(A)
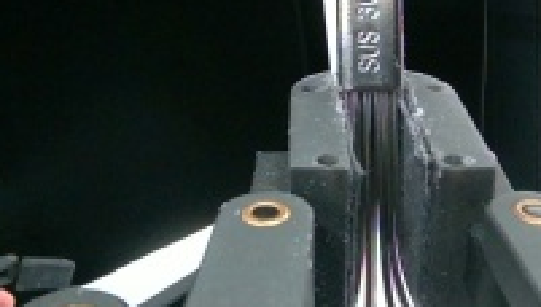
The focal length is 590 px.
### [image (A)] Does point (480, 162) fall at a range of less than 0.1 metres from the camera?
Yes

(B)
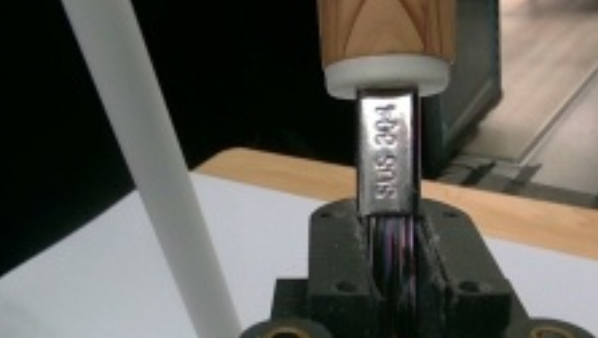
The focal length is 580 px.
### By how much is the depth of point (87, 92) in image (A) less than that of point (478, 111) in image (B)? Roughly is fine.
1.1 metres

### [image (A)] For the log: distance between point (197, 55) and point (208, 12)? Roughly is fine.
About 0.1 metres

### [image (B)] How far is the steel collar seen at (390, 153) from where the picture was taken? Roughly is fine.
About 0.1 metres

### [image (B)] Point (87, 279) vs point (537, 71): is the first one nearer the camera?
Yes

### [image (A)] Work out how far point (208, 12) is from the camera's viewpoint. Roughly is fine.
About 1.3 metres

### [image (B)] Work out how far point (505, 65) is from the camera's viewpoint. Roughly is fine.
About 2.8 metres

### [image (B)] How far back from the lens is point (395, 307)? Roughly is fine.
About 0.1 metres

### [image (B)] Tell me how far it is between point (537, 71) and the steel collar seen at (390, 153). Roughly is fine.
About 2.8 metres

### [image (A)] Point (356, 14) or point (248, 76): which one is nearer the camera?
Point (356, 14)

